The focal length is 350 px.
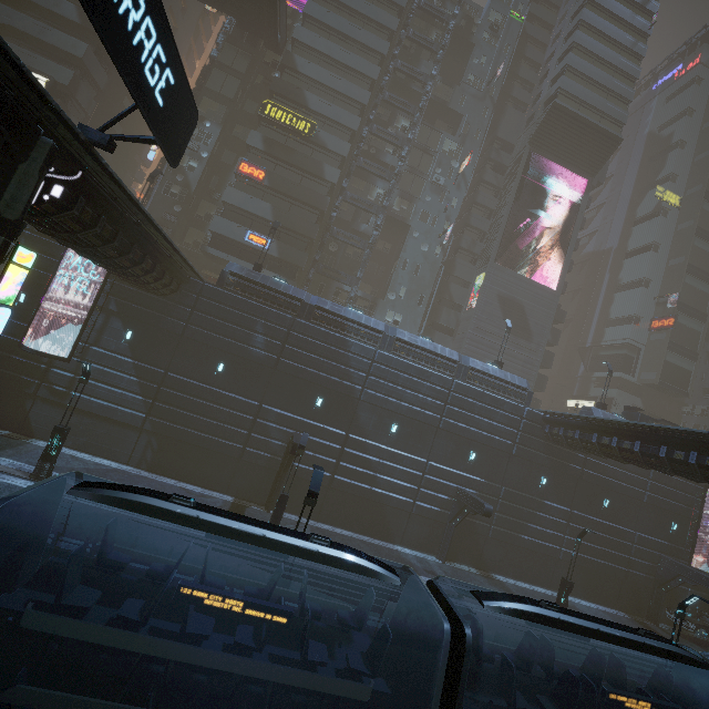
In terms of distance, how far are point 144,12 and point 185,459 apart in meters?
20.6

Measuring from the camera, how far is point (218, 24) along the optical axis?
206 feet

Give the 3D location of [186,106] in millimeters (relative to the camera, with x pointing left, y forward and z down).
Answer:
(4927, 10406, -7268)

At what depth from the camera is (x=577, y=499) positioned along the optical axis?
26.7m

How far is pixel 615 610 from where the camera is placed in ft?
86.6

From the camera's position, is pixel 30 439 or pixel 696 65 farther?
pixel 696 65

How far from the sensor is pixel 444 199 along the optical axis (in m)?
39.8

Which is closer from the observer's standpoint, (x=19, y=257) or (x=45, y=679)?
(x=45, y=679)

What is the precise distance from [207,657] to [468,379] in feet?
76.4

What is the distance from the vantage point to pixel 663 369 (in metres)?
49.5

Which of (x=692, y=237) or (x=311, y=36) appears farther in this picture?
(x=692, y=237)

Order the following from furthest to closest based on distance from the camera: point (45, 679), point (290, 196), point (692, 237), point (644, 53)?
point (692, 237), point (644, 53), point (290, 196), point (45, 679)

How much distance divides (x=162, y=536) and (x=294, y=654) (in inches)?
432

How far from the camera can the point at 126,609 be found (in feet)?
19.1

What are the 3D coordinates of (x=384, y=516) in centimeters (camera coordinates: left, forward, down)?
(-205, 2388, 1093)

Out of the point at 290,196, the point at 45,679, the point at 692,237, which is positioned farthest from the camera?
the point at 692,237

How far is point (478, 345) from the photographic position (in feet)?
124

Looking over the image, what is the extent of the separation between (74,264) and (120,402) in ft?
28.5

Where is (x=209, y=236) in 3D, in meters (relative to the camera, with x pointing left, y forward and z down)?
(14.24, 34.91, -11.62)

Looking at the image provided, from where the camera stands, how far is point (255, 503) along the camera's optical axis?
73.2 ft

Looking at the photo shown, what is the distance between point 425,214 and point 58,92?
37.4m

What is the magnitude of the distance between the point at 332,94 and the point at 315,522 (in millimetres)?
38710

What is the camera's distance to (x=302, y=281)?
36.2 metres
